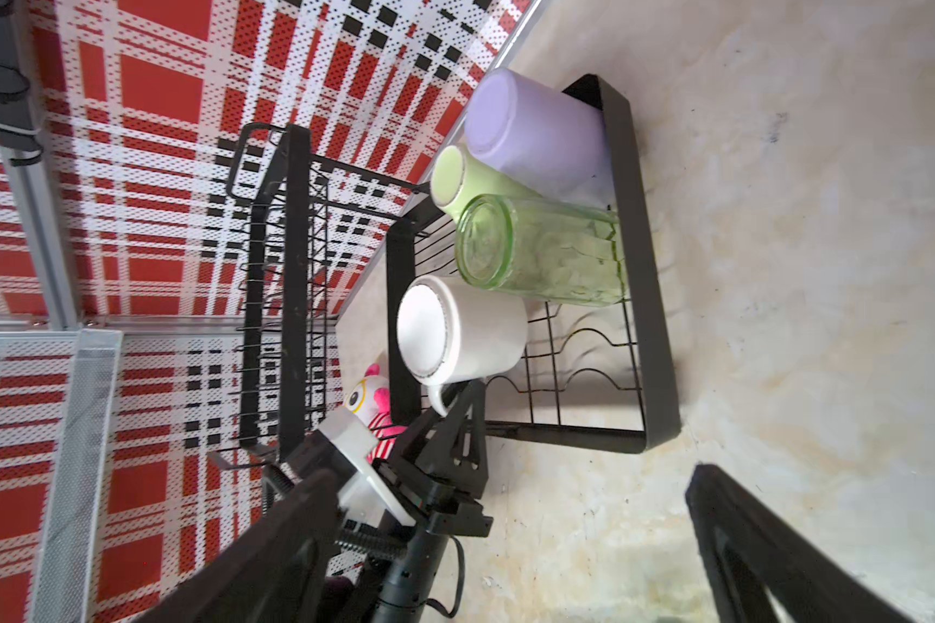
Q: 30 centimetres forward along the gripper axis — would that still leave it short of the rack at 652,309? Return a boolean.
A: false
Q: I need to center on the rack at 652,309. Shift left or right?
A: right
